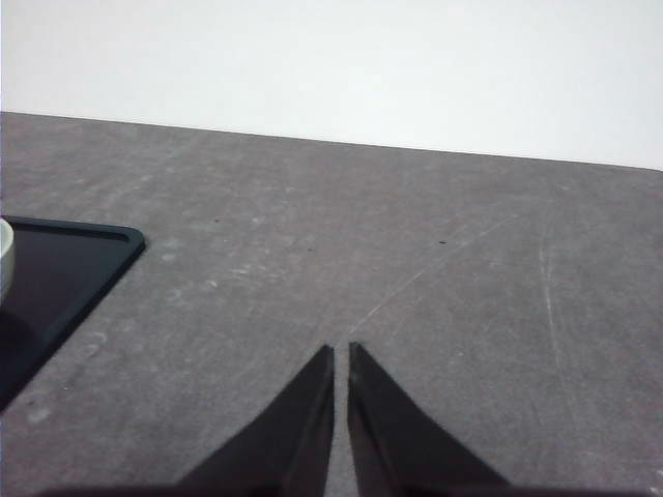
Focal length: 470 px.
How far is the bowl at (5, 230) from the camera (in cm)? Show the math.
Physical size ≈ 4.9 cm
Opposite edges: (7, 222), (7, 294)
Size in the image = 294 - 222 = 72 px
Distance = focal length · physical size / size in the image = 470 · 4.9 / 72 = 32.0 cm
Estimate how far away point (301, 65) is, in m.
0.662
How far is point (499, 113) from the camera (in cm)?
67.2
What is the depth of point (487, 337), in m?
0.341
